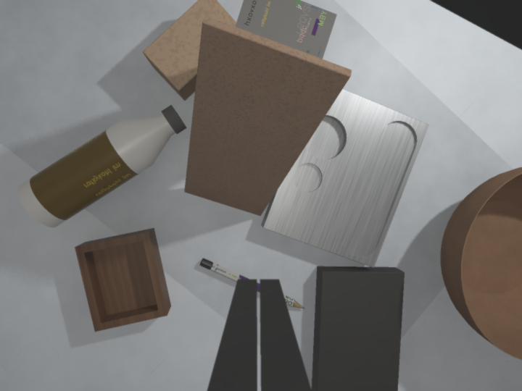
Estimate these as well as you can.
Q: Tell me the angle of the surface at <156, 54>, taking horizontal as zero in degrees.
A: 0°
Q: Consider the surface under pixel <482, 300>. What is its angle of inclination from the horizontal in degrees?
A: 38°
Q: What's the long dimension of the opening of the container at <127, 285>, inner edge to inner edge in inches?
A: 3.2 inches
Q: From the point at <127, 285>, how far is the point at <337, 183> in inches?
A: 10.9 inches
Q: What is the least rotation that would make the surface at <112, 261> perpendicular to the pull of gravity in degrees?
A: 0°
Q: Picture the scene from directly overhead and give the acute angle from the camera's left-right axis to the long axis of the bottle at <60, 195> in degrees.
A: 33°
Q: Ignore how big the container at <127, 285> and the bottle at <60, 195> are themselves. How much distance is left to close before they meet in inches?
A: 1.2 inches
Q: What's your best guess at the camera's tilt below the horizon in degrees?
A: 84°
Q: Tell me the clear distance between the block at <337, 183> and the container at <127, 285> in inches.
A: 5.0 inches
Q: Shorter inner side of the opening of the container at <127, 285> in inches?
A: 2.6 inches
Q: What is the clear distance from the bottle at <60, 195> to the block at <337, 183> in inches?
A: 4.8 inches
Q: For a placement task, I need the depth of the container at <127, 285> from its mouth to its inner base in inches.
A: 0.9 inches
